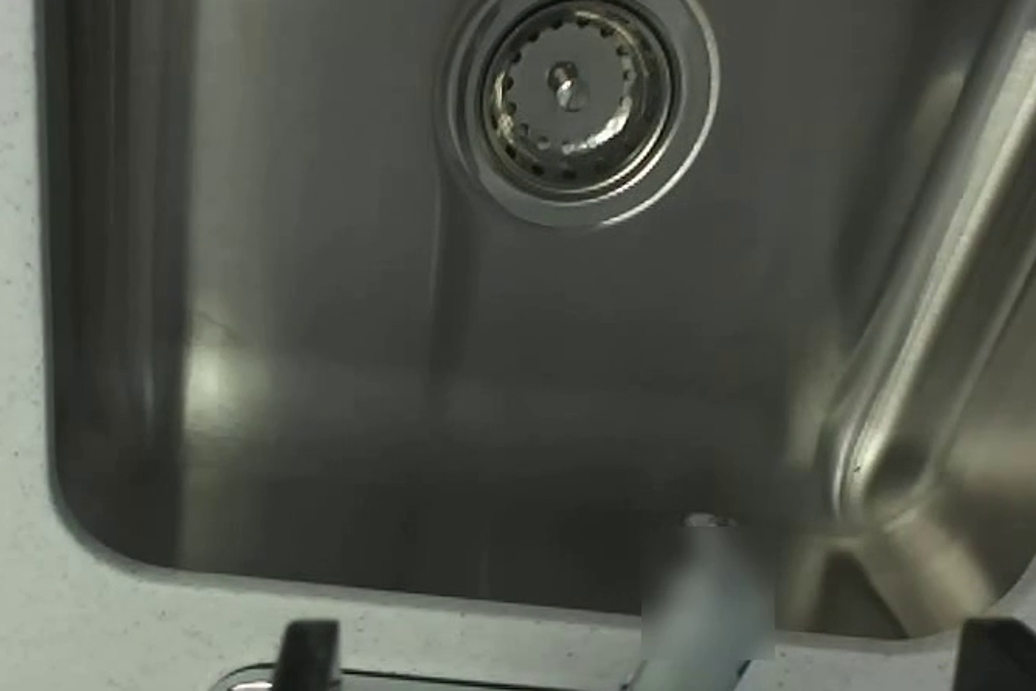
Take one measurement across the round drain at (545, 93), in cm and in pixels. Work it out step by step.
True span: about 11.7 cm
Opposite edges: (446, 93), (715, 93)
Span in pixels = 715 - 446 = 269 px
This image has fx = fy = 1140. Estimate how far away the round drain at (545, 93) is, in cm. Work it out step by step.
Depth = focal length * true span / span in pixels = 1140 * 11.7 / 269 = 49.6 cm
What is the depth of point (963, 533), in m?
0.520
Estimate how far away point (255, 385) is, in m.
0.552
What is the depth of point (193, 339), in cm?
53.7
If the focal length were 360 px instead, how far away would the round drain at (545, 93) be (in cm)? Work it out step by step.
Depth = focal length * true span / span in pixels = 360 * 11.7 / 269 = 15.7 cm
